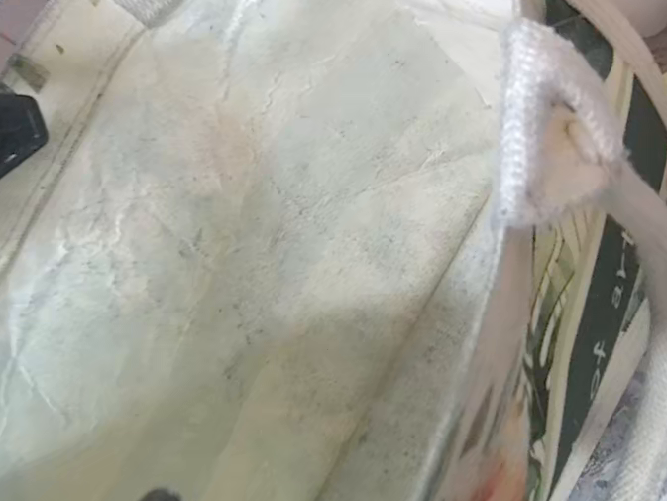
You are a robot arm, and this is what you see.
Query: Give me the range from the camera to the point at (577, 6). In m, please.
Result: Maybe 0.173m.
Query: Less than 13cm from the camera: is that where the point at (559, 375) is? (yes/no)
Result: no
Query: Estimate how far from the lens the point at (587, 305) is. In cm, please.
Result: I'd say 20.8cm.
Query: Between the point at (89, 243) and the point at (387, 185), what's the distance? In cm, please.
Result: approx 11.2cm
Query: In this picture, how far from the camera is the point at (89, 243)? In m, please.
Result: Close to 0.262m.
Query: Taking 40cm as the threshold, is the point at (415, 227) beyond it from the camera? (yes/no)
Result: no
